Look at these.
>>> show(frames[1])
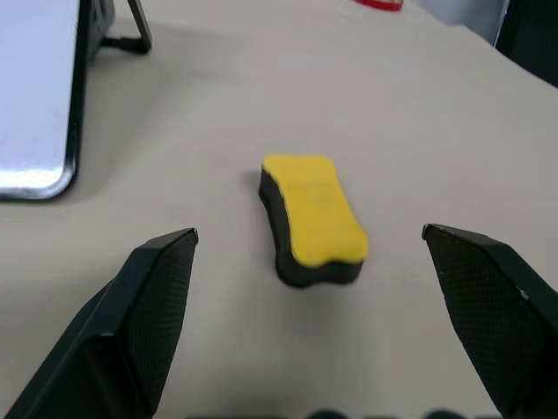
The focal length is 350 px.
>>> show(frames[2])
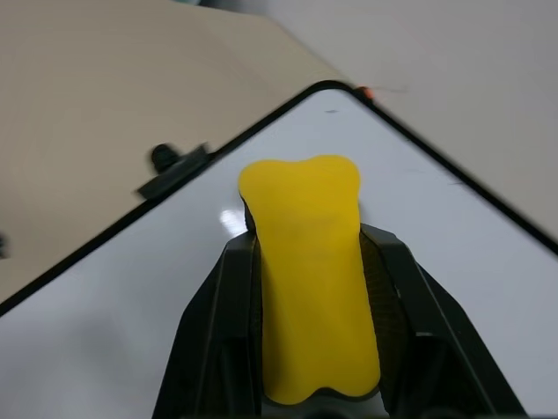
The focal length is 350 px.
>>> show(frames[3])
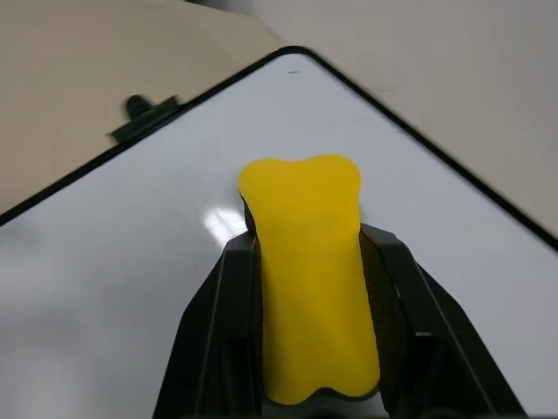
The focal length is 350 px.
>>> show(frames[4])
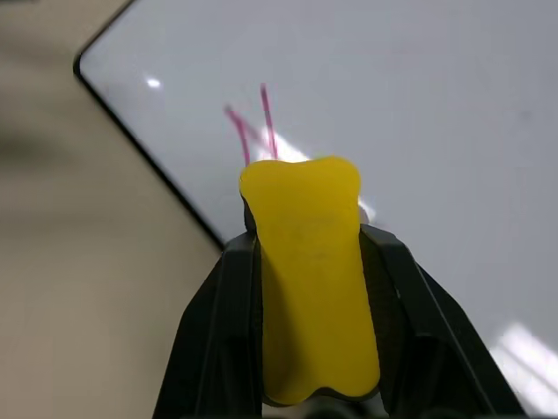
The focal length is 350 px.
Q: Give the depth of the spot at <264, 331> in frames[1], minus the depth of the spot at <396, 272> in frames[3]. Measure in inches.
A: 2.0 inches
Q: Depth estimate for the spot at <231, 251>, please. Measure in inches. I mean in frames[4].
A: approx. 3.2 inches
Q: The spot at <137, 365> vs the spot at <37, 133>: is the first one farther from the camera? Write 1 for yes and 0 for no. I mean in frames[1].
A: 0
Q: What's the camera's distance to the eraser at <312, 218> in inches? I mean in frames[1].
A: approx. 5.9 inches
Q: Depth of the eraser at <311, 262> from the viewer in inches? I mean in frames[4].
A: approx. 3.6 inches
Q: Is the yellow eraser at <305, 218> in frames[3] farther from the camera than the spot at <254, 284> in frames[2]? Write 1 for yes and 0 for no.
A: 1
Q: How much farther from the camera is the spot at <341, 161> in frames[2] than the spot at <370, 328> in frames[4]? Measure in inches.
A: 1.3 inches
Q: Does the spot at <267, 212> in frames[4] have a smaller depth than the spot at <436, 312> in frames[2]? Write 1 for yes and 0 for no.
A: 0
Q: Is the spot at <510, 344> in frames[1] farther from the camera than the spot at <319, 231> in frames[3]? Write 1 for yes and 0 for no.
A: 0
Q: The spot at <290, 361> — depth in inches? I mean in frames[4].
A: approx. 3.2 inches
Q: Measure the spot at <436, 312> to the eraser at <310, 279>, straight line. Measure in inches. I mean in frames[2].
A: approx. 1.3 inches
